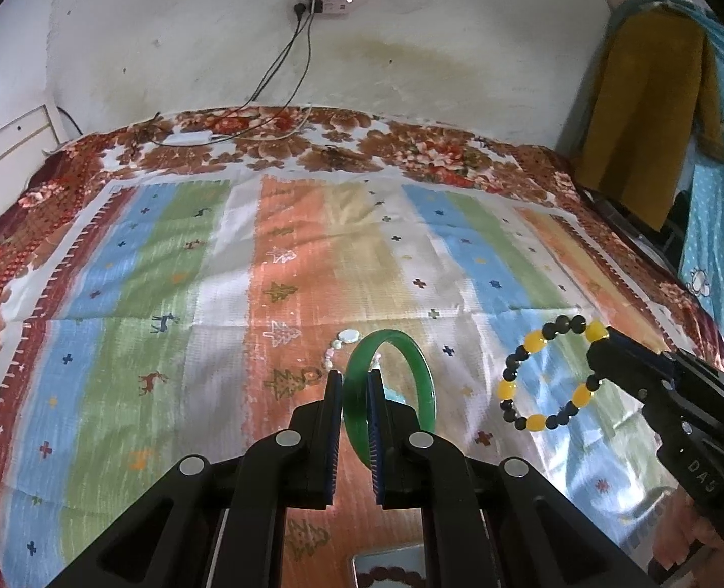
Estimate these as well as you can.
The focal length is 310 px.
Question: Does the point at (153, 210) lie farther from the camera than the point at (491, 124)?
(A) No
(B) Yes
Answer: (A) No

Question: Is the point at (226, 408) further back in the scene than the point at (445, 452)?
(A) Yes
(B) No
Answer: (A) Yes

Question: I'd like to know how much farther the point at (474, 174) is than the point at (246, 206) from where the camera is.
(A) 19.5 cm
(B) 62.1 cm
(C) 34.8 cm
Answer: (C) 34.8 cm

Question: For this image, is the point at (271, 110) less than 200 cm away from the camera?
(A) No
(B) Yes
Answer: (B) Yes

